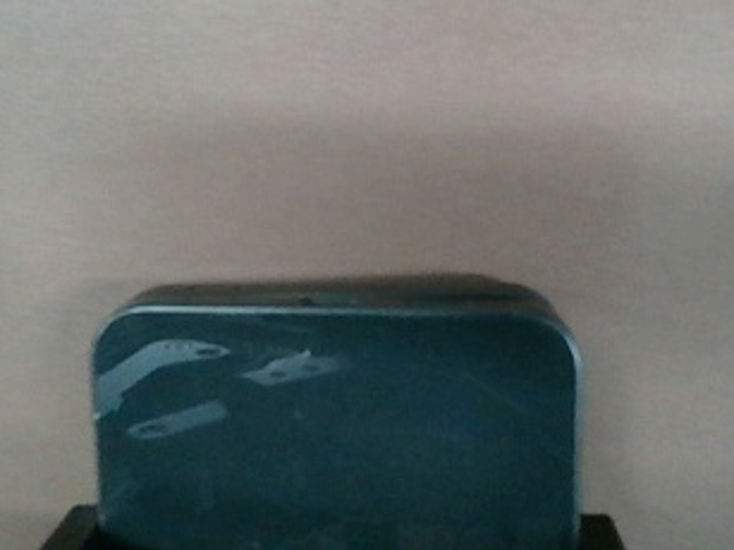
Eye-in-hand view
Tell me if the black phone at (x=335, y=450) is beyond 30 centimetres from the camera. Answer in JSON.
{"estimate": false}
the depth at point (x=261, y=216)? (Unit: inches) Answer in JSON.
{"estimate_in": 5.8}
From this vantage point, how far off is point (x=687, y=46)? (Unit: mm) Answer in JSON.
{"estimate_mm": 140}
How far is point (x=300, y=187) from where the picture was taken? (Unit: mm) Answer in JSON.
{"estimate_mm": 147}
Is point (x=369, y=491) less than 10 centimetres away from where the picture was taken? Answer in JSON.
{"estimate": false}
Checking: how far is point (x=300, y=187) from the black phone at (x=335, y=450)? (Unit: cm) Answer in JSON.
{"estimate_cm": 4.1}
